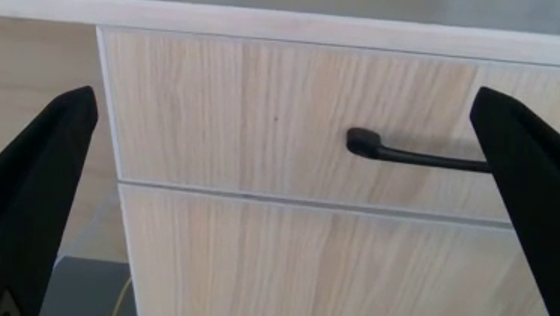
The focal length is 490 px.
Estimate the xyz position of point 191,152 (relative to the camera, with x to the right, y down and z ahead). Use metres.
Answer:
(-0.066, -0.004, 0.356)

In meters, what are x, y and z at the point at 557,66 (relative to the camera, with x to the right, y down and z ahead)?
(0.161, -0.053, 0.292)

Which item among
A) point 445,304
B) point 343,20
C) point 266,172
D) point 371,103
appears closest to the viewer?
point 343,20

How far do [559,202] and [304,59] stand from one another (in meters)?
0.211

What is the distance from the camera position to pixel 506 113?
0.398 ft

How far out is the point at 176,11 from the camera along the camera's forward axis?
0.274 metres

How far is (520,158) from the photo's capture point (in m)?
0.114

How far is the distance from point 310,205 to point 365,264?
8.3 centimetres

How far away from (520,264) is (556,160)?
35.3 cm

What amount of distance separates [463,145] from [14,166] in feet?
0.973

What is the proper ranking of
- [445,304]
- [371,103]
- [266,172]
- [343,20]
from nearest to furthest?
[343,20], [371,103], [266,172], [445,304]

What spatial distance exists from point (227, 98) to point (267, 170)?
7.1cm

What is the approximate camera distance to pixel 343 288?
450 mm

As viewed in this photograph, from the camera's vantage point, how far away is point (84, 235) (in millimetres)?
1124

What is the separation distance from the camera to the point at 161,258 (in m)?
0.439

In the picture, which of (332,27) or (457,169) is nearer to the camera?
(332,27)

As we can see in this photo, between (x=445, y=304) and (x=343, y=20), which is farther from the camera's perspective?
(x=445, y=304)

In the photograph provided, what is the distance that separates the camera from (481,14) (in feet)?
0.945

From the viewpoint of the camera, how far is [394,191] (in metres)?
0.371

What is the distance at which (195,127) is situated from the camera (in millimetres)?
339

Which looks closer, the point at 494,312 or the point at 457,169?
the point at 457,169

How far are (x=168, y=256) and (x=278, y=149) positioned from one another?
0.161m

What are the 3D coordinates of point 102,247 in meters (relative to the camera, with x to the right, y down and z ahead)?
(-0.420, 0.210, 1.146)
